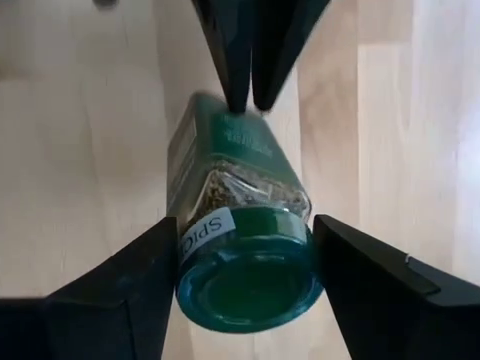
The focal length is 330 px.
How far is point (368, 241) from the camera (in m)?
0.084
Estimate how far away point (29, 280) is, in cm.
20.5
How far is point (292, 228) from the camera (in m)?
0.092
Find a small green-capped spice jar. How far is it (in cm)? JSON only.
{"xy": [248, 286], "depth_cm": 9.2}
